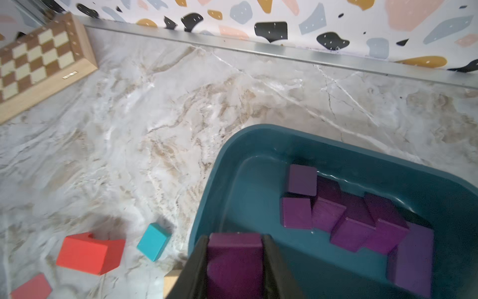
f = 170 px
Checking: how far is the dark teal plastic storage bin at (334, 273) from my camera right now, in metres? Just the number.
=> 0.186
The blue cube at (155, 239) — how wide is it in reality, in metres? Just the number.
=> 0.031
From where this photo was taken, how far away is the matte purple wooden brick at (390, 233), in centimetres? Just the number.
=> 16.9
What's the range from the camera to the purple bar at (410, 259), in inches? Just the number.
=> 6.6
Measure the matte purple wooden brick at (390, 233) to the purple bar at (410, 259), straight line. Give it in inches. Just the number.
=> 1.1
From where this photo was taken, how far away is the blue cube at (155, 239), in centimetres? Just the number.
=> 20.5
